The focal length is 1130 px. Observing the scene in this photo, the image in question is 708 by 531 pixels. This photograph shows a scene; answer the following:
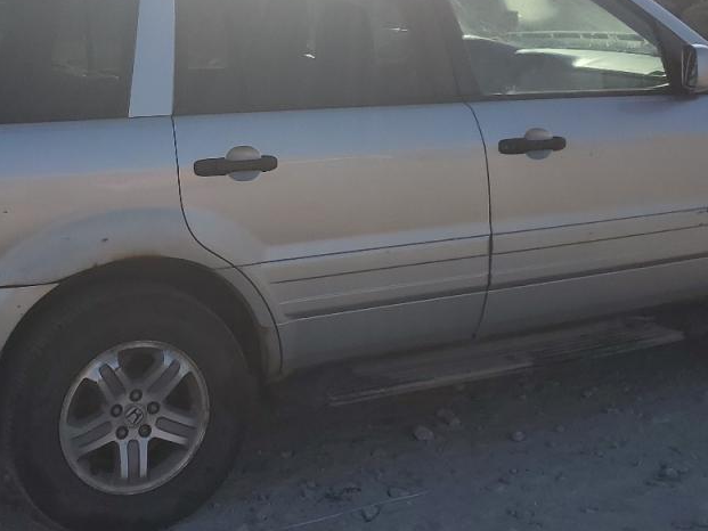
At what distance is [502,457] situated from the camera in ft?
13.6

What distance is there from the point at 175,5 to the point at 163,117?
394 millimetres

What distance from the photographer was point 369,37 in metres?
3.88

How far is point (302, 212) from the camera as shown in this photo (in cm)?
359

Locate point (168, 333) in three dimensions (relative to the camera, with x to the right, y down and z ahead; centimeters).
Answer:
(-57, 21, 344)

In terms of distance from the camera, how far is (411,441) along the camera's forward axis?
169 inches

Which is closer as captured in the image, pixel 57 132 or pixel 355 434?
pixel 57 132

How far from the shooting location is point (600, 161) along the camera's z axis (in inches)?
164

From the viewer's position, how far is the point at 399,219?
376 cm

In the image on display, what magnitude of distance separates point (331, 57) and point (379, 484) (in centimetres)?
147

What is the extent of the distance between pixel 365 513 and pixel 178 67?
155 centimetres

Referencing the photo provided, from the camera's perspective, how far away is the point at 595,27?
4531mm

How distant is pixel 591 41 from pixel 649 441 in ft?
5.42

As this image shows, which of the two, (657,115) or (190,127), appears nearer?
(190,127)

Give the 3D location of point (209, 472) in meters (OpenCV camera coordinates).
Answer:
(-0.47, 0.66, 3.64)

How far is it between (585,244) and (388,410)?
1051 mm

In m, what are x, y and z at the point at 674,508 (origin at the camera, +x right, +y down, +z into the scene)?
(1.02, 0.77, 3.73)

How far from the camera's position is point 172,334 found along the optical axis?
345 centimetres

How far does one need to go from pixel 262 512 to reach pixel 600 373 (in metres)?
1.85

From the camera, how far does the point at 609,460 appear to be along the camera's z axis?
410 cm

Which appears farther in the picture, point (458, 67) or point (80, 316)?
point (458, 67)
